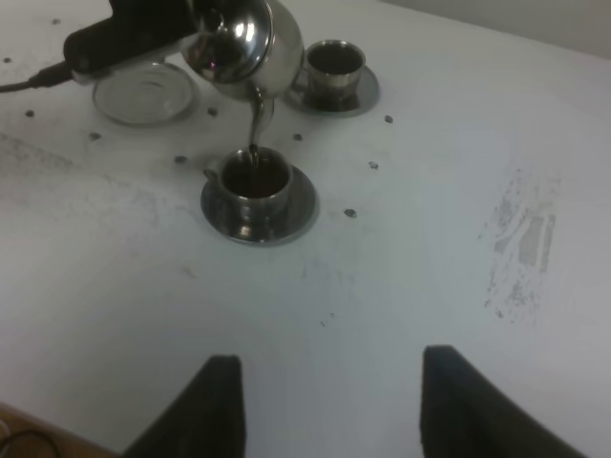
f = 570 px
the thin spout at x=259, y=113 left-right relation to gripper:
Left.
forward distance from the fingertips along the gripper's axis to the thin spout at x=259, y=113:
12.9 inches.
